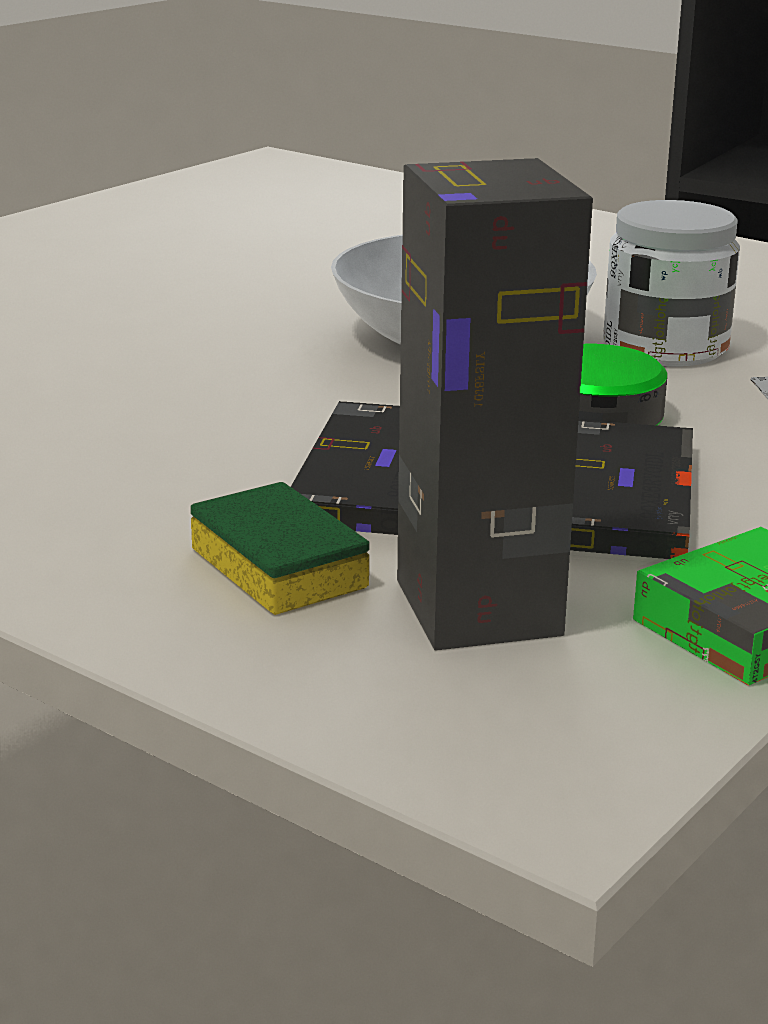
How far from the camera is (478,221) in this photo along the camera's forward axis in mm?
688

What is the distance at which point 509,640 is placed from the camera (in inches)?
30.71

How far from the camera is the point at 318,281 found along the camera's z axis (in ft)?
4.24

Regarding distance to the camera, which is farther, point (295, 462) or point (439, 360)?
point (295, 462)

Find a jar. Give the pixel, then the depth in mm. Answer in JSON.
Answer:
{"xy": [672, 281], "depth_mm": 1095}

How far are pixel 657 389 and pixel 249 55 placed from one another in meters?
4.88

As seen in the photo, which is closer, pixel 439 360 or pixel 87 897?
pixel 439 360

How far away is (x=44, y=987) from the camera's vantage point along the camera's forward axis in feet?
4.73

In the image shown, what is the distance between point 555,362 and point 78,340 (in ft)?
1.73

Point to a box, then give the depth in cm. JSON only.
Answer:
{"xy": [713, 603], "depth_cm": 76.0}

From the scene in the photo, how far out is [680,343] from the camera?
3.651ft

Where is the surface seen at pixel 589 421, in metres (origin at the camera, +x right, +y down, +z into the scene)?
(0.124, -0.055, 0.994)

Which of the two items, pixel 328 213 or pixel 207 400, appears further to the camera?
pixel 328 213

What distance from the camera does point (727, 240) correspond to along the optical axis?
43.30 inches

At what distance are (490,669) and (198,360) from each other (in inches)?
17.51

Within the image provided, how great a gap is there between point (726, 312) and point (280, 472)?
1.160ft

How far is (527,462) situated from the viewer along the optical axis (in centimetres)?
74.2

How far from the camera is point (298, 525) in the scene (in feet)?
2.73

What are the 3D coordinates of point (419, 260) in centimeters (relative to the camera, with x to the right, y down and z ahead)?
(1.6, -11.2, 73.3)
